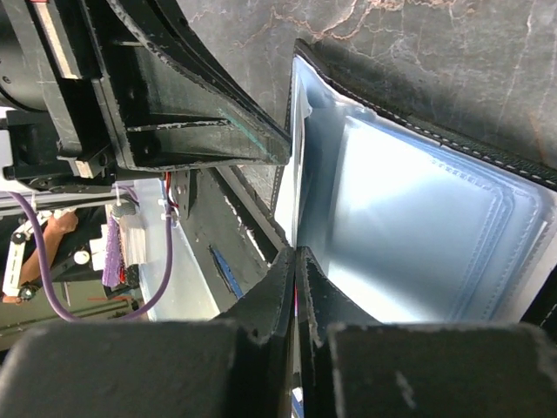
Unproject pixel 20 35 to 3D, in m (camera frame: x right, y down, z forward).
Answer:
(-0.102, -0.069, 0.154)

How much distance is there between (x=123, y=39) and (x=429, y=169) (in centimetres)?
13.9

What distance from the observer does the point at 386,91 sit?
14.1cm

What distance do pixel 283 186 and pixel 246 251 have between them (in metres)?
0.084

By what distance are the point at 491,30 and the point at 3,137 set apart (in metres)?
0.407

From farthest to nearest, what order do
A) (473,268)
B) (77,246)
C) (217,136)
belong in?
(77,246), (217,136), (473,268)

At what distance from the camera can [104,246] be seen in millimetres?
1337

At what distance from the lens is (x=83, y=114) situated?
179 millimetres

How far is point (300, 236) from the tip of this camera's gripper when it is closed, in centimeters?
2.9

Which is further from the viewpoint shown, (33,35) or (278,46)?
(278,46)

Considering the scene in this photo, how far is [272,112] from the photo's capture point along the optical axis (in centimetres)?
22.4

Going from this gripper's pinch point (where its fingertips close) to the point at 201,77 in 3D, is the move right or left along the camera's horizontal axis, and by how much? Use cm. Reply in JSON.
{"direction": "left", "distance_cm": 4.2}

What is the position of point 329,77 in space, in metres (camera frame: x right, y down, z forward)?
(0.021, -0.054, 0.154)

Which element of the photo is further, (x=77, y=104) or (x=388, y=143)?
(x=77, y=104)

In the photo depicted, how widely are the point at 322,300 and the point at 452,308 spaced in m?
0.055

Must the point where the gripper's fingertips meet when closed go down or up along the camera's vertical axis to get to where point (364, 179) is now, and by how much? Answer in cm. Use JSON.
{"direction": "up", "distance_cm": 2.9}

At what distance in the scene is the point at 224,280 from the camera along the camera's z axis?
12.91 inches

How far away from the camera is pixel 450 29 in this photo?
0.114 meters

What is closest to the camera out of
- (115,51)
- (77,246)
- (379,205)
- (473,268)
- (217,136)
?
(473,268)

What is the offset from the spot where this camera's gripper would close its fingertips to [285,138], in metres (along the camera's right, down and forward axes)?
(-0.003, -0.053, 0.040)

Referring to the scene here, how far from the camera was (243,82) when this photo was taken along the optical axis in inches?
10.16

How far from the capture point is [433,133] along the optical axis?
0.114 m

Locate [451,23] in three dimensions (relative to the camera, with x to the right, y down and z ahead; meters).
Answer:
(0.054, -0.058, 0.114)

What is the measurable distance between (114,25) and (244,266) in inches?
7.25

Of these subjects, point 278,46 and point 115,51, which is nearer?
point 115,51

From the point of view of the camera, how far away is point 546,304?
93 mm

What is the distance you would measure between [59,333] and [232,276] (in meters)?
0.290
